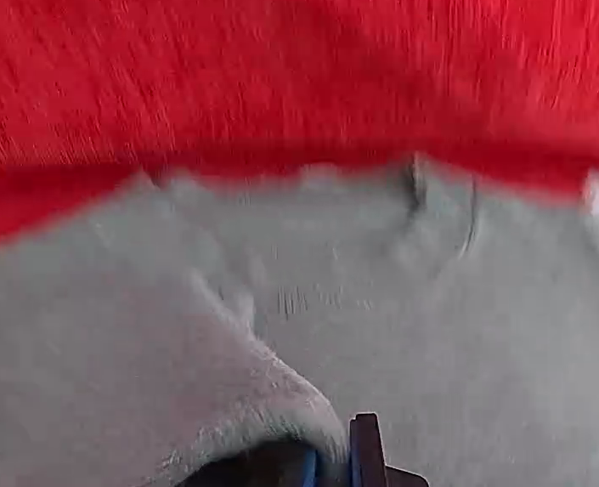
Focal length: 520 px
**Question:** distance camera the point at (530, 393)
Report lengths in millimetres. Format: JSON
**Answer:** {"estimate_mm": 210}

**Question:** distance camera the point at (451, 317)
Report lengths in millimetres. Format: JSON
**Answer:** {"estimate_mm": 233}

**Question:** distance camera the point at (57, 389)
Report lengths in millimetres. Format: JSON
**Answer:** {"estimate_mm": 155}

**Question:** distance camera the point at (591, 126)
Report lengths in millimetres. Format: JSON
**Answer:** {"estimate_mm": 258}

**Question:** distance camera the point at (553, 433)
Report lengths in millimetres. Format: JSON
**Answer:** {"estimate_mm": 198}

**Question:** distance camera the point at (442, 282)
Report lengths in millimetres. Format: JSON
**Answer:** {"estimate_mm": 245}

